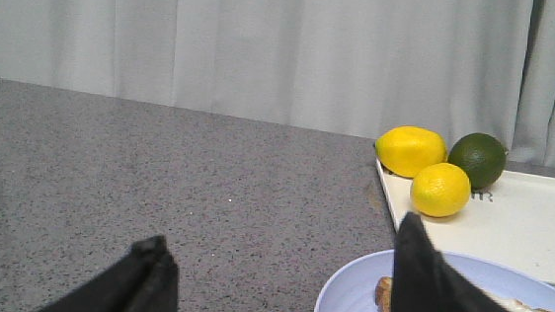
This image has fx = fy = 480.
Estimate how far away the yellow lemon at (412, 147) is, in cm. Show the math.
Actual size ~ 7.8 cm
Edges: (382, 163), (438, 134)
Apparent size = sqrt((438 - 382)**2 + (163 - 134)**2) = 63 px
Depth = focal length * actual size / apparent size = 480 * 7.8 / 63 = 59.4 cm
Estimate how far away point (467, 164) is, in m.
0.59
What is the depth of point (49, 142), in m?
0.57
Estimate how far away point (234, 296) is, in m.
0.36
